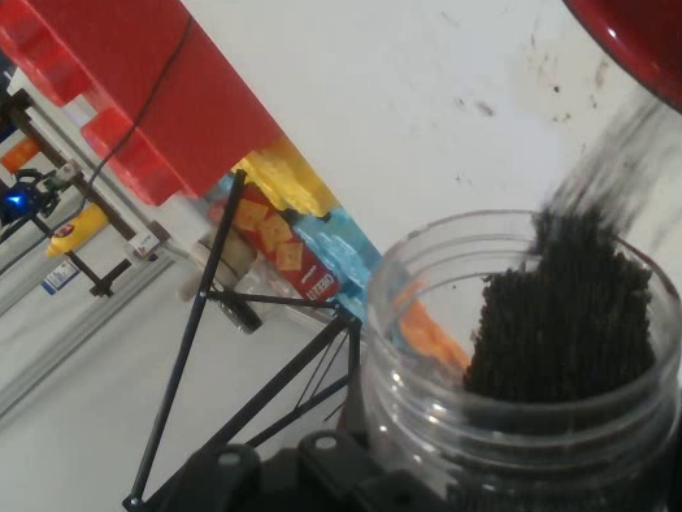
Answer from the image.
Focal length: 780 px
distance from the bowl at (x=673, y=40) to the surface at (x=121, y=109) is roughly 71 centimeters
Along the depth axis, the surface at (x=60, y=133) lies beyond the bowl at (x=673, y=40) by 181 centimeters.
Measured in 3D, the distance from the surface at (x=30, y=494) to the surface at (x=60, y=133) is 95 centimeters.
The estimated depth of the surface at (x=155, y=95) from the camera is 85 centimeters.
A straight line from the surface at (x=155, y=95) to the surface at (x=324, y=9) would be 44 centimeters long.
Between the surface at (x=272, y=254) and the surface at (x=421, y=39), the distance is 76 centimeters.
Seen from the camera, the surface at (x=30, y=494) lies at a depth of 210 centimeters.
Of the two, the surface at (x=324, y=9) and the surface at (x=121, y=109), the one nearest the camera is the surface at (x=324, y=9).
